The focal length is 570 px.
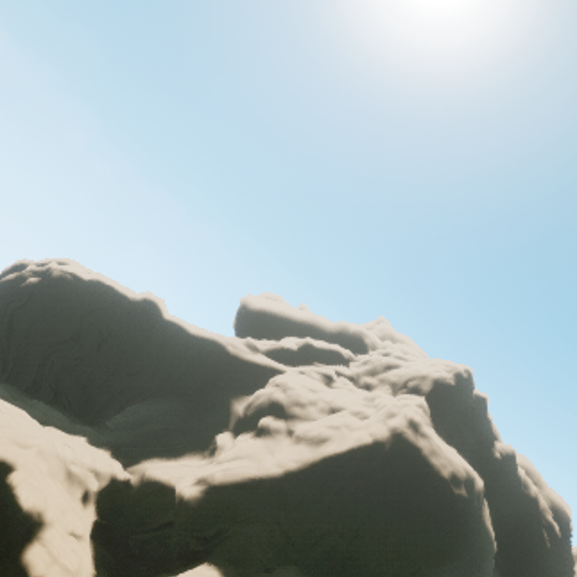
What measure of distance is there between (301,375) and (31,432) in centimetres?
2388

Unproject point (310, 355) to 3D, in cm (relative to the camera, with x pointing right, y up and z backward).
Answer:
(262, -727, -5880)

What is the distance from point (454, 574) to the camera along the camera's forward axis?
40861 mm

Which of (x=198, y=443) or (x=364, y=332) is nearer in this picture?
(x=198, y=443)

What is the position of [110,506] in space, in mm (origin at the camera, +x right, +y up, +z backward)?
(-10383, -13341, -35845)

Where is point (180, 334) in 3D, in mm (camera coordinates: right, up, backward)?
(-9051, -4420, -52515)

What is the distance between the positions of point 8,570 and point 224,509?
40.6 feet

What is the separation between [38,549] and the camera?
26594mm

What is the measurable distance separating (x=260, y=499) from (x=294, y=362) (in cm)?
2061

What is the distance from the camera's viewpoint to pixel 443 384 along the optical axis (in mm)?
52620

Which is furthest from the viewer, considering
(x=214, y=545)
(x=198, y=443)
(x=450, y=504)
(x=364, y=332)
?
(x=364, y=332)

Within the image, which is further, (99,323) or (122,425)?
(99,323)

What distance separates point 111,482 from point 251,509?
858 centimetres

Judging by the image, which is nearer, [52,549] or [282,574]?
[52,549]

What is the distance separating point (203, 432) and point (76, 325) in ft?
52.6

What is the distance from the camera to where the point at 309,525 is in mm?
37582

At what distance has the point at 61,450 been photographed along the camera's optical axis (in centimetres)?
3222

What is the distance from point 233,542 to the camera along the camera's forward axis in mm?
33341

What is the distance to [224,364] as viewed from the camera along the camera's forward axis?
5080 cm

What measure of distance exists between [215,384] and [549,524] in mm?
40159

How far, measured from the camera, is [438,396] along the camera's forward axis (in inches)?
2052

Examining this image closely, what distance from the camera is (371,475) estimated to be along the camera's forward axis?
39.5 metres

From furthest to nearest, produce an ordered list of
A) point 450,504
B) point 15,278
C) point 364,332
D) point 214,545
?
1. point 364,332
2. point 15,278
3. point 450,504
4. point 214,545
